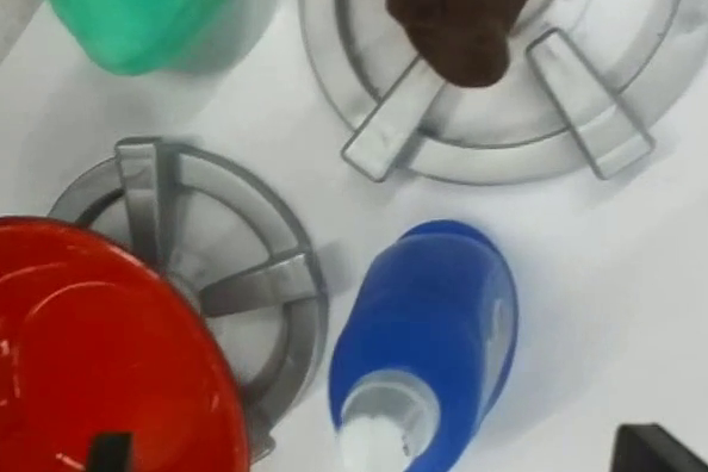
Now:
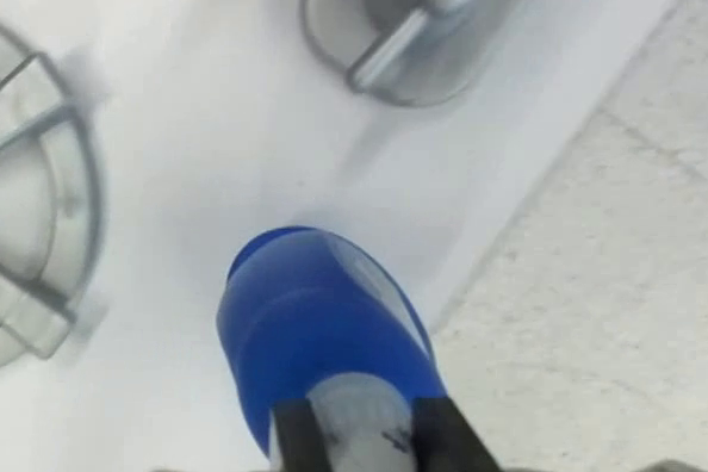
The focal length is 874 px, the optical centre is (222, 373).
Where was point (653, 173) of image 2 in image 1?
out of view
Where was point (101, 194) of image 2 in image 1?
out of view
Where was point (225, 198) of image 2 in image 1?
out of view
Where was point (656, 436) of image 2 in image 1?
out of view
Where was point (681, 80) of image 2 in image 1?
out of view
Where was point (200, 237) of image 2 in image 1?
out of view
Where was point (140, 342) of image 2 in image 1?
[690, 194]
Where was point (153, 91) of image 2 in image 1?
out of view
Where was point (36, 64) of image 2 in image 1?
out of view
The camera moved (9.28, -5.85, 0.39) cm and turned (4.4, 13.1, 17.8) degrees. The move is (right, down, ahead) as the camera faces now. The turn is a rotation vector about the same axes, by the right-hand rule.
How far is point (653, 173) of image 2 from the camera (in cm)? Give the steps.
In image 1: out of view, so can't triangulate
Depth by eye: about 71.4 cm
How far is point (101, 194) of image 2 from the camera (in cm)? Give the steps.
In image 1: out of view, so can't triangulate
Depth by eye: about 29.7 cm
